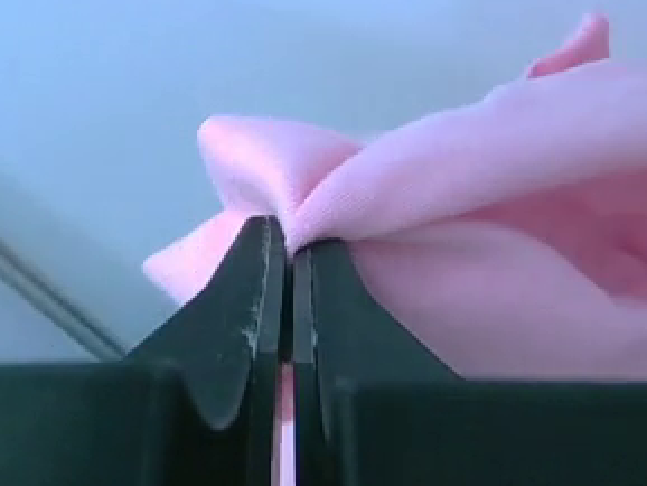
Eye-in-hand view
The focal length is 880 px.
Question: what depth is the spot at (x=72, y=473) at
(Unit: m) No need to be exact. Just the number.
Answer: 0.03

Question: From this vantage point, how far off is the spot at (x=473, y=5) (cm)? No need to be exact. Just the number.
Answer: 51

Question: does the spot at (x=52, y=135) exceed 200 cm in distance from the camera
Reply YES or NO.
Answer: NO

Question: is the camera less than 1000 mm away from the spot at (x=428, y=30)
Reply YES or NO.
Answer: YES

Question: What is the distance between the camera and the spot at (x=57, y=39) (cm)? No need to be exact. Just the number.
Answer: 67

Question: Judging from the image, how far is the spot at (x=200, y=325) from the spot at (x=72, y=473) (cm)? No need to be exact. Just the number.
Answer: 6

